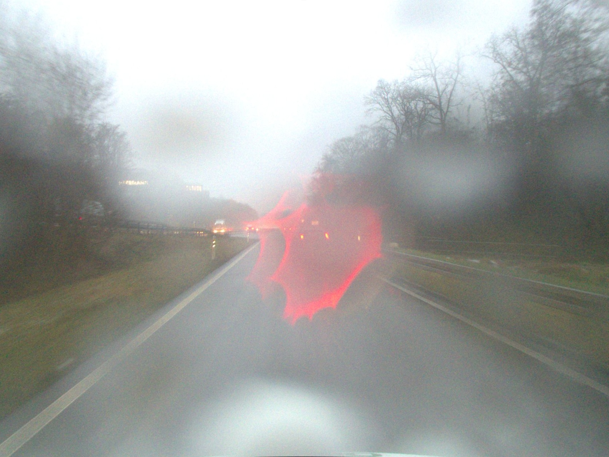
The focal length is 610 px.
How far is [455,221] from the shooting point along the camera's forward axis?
3908 cm

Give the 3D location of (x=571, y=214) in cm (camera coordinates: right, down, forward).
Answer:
(1781, -85, 4107)

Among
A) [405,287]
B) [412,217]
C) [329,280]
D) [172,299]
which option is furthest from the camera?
[412,217]

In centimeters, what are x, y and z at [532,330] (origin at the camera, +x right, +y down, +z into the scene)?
(335, 142, 906)

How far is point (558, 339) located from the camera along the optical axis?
27.6 ft

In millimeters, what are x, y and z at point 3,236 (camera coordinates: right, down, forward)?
(-7597, 200, 15449)

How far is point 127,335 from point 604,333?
6.45m

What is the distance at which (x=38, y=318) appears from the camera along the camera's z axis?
10.1 m

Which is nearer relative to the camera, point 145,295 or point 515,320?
point 515,320

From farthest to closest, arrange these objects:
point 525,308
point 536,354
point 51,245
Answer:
point 51,245
point 525,308
point 536,354

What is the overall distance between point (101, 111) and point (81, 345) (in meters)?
15.6

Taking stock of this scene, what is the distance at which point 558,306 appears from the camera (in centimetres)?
886

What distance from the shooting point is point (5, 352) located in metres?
7.41

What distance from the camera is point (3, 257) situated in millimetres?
16536

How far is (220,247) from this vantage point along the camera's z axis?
2713cm

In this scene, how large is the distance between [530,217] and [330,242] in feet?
70.3

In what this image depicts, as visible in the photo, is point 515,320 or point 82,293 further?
point 82,293

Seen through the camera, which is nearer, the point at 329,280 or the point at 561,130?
the point at 329,280

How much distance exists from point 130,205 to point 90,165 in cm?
376

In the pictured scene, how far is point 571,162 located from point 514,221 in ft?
18.6

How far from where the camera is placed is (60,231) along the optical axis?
2005 cm

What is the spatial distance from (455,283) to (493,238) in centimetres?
2481

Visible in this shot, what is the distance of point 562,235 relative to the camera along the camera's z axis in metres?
40.7
